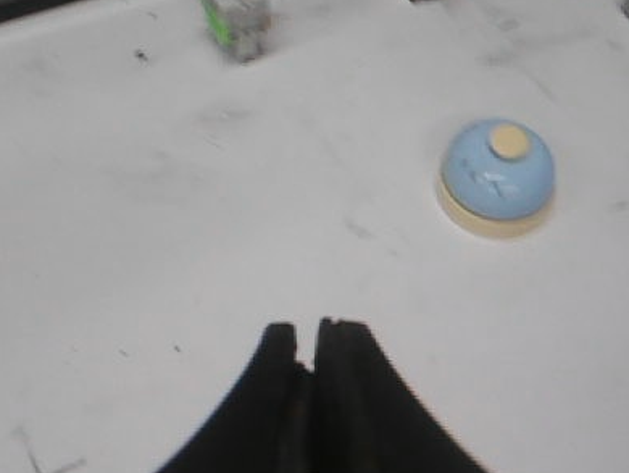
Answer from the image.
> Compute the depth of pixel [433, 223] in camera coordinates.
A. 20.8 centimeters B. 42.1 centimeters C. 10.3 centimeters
B
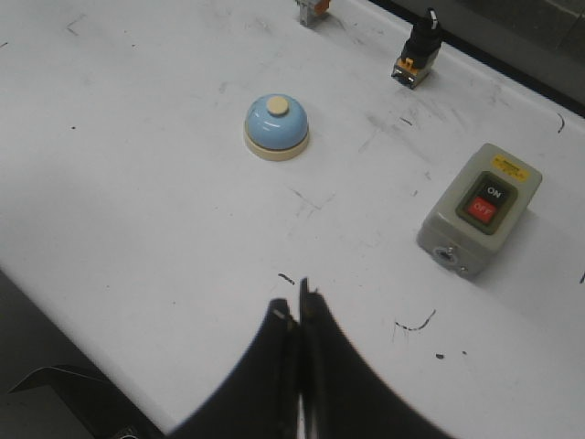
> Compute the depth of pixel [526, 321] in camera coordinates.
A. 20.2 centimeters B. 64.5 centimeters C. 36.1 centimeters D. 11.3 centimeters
C
